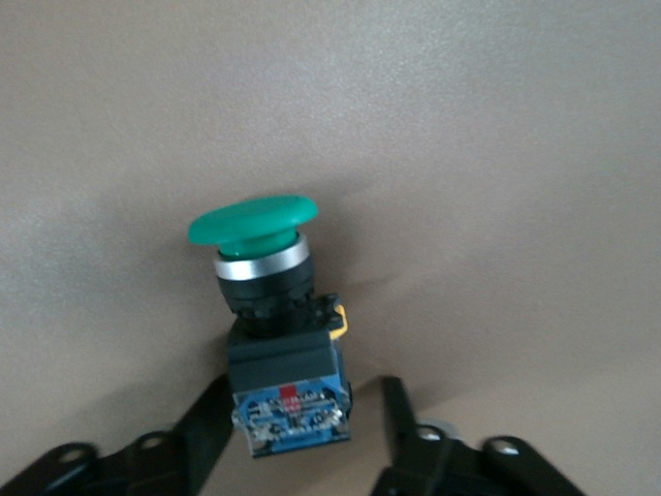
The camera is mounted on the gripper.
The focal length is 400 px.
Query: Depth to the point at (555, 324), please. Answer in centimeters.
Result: 15.3 cm.
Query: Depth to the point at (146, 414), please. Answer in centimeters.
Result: 15.2 cm.
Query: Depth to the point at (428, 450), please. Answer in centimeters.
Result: 10.5 cm.
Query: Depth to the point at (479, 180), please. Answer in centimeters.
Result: 13.9 cm.
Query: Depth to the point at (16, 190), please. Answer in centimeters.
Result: 13.3 cm.
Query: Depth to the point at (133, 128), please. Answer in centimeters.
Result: 13.0 cm.
